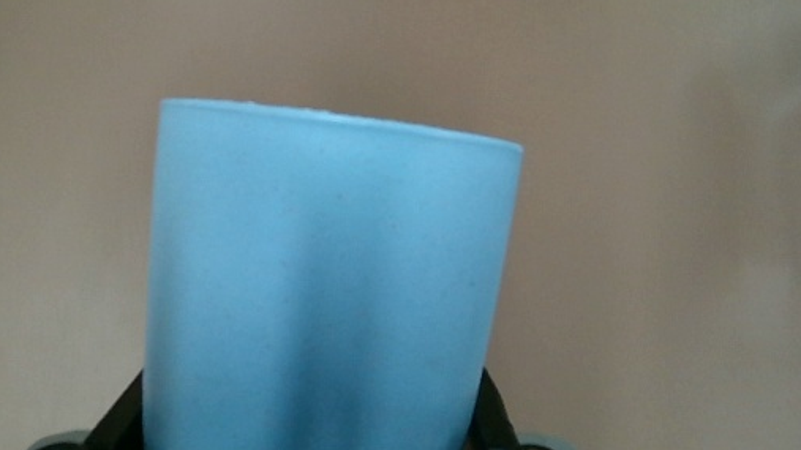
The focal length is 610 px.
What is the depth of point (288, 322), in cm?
10.0
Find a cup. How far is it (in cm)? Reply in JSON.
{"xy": [329, 245], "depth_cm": 9.8}
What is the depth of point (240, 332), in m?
0.101
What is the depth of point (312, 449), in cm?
10.4
